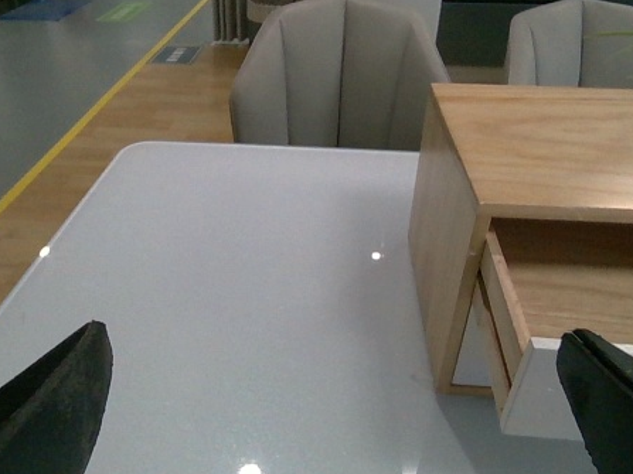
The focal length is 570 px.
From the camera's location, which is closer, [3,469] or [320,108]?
[3,469]

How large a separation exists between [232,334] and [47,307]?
0.21 m

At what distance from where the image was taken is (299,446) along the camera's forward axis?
48.9 cm

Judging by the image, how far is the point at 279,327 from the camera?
2.002 feet

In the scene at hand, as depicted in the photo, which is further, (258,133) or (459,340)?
(258,133)

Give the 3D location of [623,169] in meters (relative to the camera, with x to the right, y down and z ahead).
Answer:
(0.243, -0.054, 0.461)

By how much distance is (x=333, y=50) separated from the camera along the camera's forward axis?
106.4 centimetres

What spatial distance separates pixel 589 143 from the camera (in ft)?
1.64

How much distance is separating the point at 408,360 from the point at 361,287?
122 millimetres

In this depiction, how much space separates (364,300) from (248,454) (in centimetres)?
23.6

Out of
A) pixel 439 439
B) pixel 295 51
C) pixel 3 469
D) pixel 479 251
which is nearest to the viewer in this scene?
pixel 3 469

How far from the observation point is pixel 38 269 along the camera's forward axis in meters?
0.68

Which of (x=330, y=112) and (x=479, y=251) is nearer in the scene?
(x=479, y=251)

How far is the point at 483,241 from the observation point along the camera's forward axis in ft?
1.39

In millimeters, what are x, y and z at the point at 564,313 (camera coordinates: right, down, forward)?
(183, 57, 431)

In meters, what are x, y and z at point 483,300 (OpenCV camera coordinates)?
(0.120, 0.046, 0.417)

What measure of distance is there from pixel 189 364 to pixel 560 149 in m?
0.40

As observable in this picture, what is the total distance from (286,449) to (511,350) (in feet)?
0.75

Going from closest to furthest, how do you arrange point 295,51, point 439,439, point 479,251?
point 479,251 < point 439,439 < point 295,51

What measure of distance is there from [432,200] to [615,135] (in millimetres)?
171

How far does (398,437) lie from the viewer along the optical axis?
19.72 inches

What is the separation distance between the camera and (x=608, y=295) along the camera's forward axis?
0.45m

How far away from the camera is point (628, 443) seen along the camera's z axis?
0.286ft
